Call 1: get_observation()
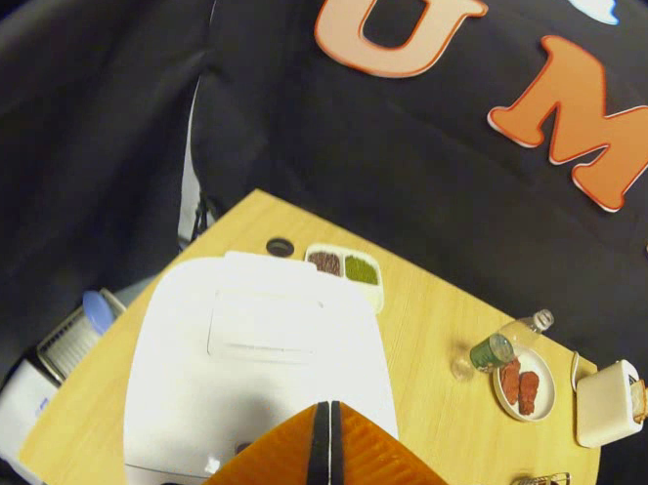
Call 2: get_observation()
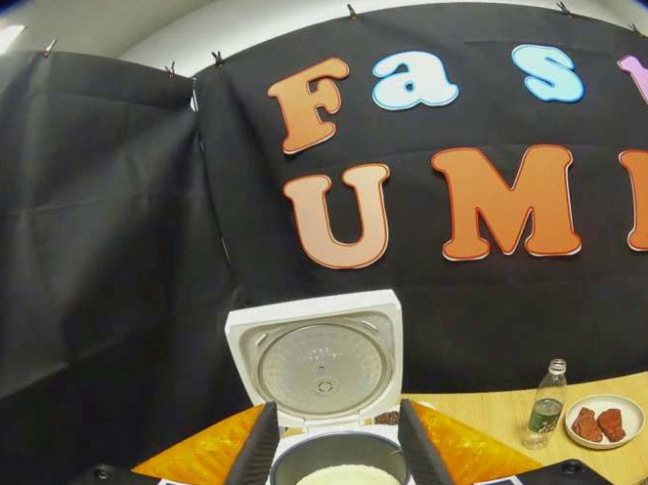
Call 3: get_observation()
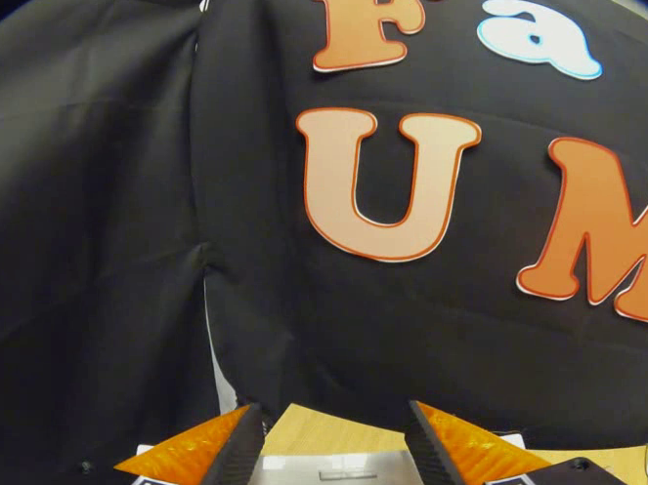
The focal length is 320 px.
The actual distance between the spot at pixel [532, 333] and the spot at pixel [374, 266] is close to 32.6 centimeters.
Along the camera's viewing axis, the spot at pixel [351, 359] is 65.1 centimeters out.
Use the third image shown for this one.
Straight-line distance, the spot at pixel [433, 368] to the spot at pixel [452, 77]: 61.1 centimeters.
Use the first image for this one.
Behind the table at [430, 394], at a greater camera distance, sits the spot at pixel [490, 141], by 7.0 centimeters.
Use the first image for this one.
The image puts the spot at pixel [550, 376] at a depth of 49.9 centimeters.
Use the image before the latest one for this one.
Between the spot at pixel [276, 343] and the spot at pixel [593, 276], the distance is 70.1 centimeters.
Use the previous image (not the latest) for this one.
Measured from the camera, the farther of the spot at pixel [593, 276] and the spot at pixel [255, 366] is the spot at pixel [593, 276].
